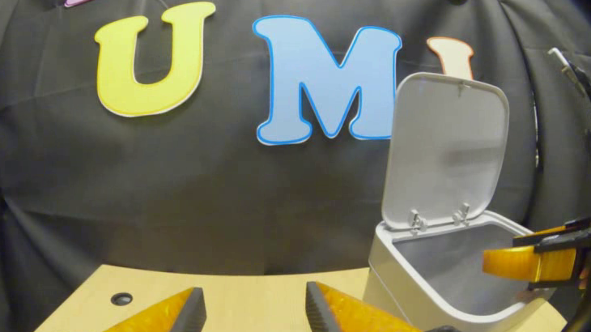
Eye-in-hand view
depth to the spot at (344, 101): 0.576 meters.
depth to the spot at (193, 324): 0.099 meters.
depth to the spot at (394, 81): 0.585 meters.
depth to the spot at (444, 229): 0.313 meters.
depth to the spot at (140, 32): 0.488 meters.
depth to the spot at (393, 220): 0.304 meters.
